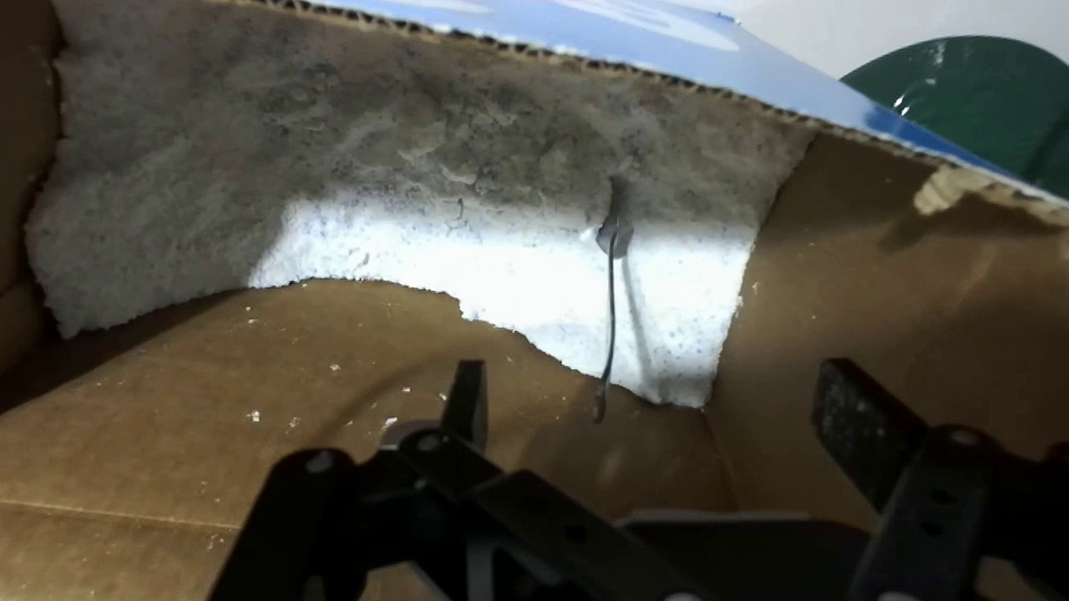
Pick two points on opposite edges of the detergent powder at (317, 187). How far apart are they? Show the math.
Actual size ~ 28.6 cm
Opposite edges: (58, 158), (756, 238)
Apparent size = sqrt((756 - 58)**2 + (238 - 158)**2) = 703 px
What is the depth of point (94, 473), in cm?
20.5
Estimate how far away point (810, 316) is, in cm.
21.9
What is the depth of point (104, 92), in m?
0.241
